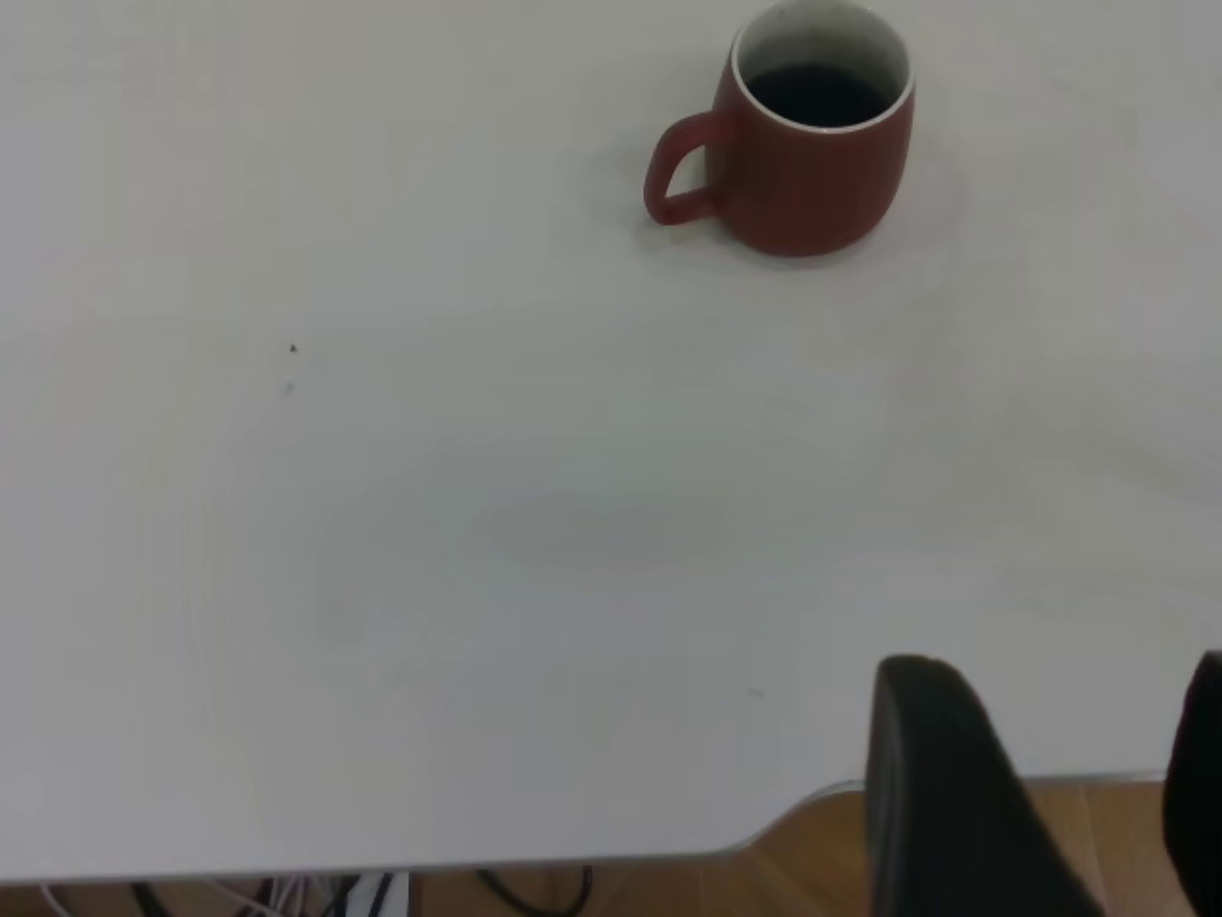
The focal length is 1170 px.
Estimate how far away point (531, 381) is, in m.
0.531
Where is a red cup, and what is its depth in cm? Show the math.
Location: (810, 144)
Endpoints: (715, 101), (906, 156)
Size in the image = sqrt((906 - 715)^2 + (156 - 101)^2) = 199 px
True size: about 8.8 cm
Depth = focal length * true size / size in the image = 1170 * 8.8 / 199 = 51.7 cm
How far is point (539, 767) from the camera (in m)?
0.458
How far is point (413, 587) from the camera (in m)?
0.489
